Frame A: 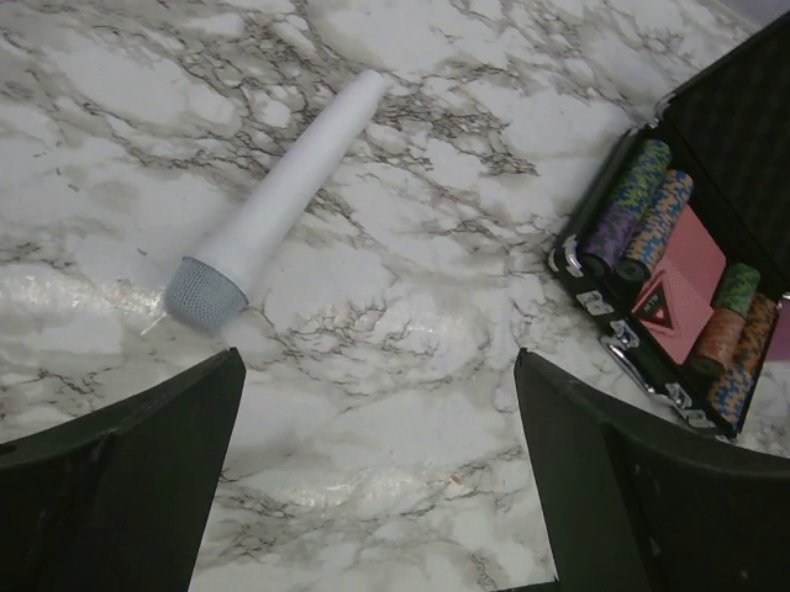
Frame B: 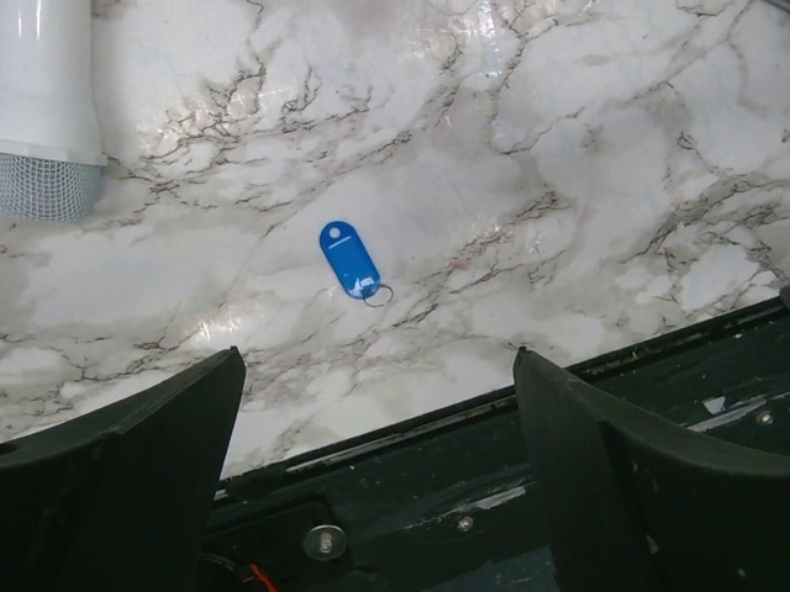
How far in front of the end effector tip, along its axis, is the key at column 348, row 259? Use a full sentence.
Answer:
The fingertips would draw level with the key at column 348, row 259 after a forward move of 0.118 m.
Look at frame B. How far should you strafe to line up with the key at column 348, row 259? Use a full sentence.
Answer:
I need to move sideways to line up with the key at column 348, row 259, and the move is 0.022 m left.
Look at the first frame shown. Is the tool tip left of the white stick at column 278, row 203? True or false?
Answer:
False.
